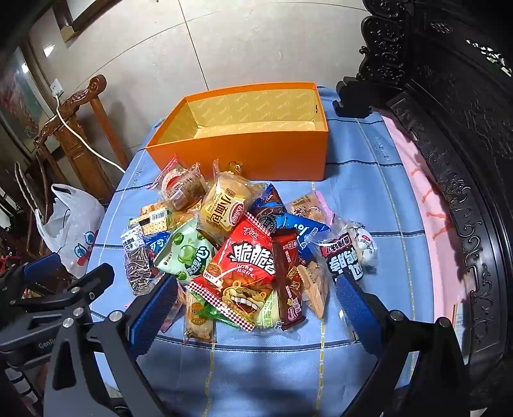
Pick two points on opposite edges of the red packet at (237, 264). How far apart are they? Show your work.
True span ≈ 8.3 cm
Edges: (218, 250), (271, 290)
Span in the image = √((271 - 218)² + (290 - 250)²) = 66 px
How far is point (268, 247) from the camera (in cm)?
23.5
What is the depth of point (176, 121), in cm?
41.6
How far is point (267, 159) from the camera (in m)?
0.331
